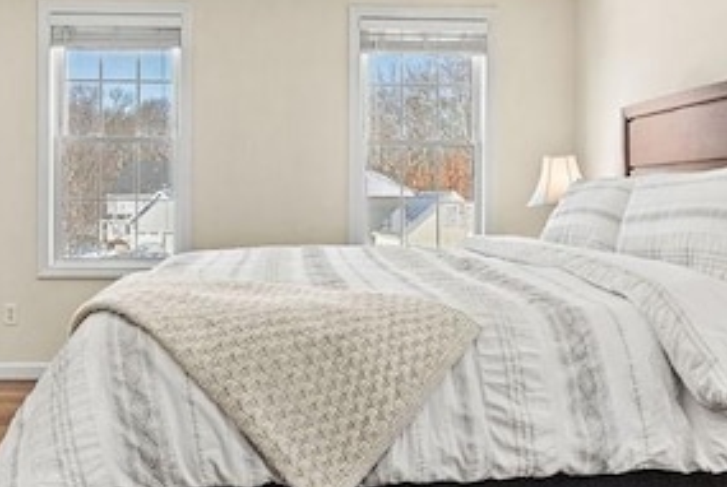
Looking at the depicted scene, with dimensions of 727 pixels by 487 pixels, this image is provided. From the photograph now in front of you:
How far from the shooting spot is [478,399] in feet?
6.06

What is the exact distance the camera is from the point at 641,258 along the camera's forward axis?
2.54 m

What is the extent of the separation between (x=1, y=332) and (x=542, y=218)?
3.16 metres

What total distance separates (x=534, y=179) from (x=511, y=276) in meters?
2.78

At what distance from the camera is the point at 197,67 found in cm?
491

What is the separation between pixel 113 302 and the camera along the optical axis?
1.87 m

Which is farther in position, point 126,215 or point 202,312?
point 126,215

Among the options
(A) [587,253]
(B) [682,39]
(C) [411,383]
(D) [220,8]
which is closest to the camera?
(C) [411,383]

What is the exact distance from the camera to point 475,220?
519cm

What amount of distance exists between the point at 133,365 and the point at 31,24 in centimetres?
369

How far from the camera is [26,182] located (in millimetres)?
4906

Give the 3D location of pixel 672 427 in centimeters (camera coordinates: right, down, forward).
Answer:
(64, 38, 189)

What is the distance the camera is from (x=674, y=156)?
369 centimetres

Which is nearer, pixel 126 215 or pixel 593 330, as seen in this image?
pixel 593 330

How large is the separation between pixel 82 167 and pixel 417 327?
363cm

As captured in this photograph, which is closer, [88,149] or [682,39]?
[682,39]

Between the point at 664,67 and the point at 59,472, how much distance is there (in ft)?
10.5

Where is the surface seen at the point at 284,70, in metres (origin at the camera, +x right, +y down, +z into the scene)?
(-0.45, -0.99, 4.96)

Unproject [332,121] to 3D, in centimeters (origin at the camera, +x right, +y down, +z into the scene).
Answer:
(-18, -70, 501)

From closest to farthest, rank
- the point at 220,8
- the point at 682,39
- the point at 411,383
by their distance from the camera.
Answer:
the point at 411,383 → the point at 682,39 → the point at 220,8

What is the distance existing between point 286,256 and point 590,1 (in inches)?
102

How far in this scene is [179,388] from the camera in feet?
5.70

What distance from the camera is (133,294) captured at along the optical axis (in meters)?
1.95
